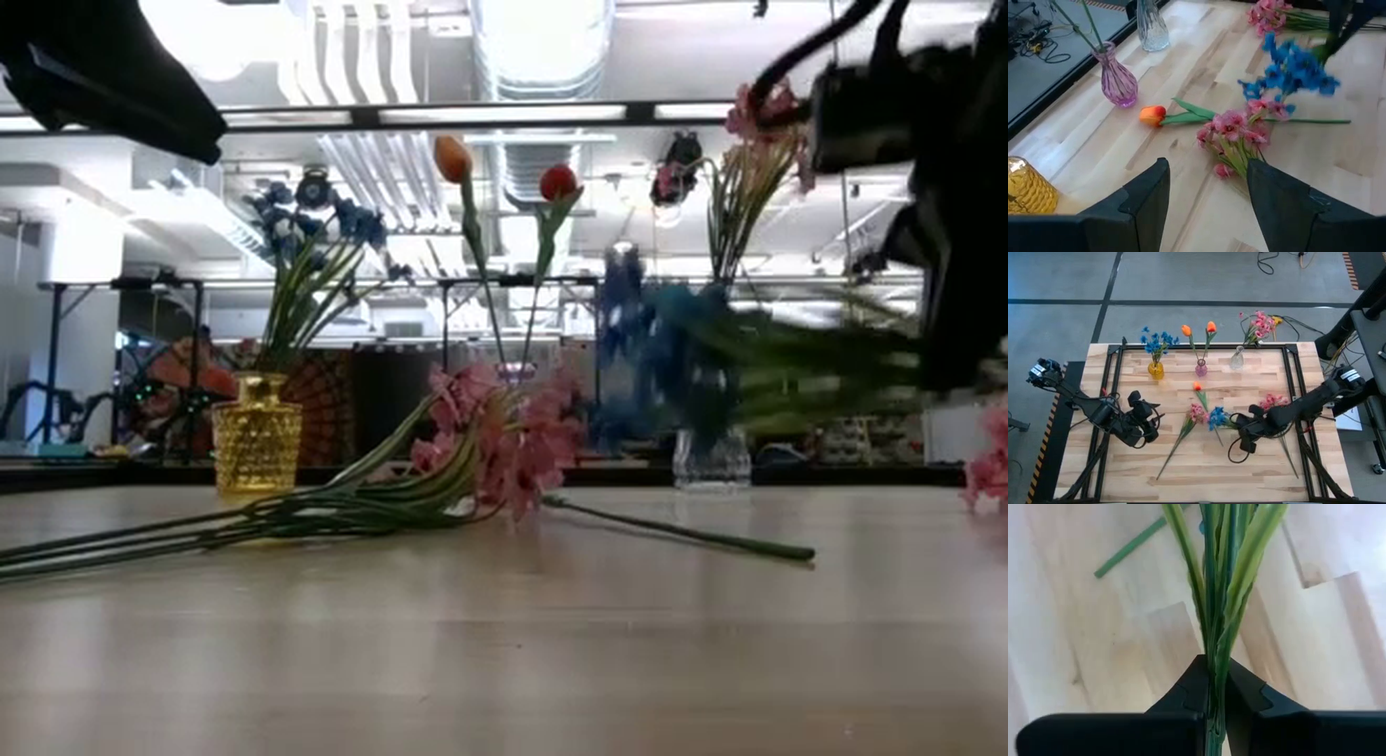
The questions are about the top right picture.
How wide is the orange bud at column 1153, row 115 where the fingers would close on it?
4.2 centimetres
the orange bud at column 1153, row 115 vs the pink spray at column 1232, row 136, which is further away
The orange bud
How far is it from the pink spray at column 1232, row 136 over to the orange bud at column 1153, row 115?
14.2 centimetres
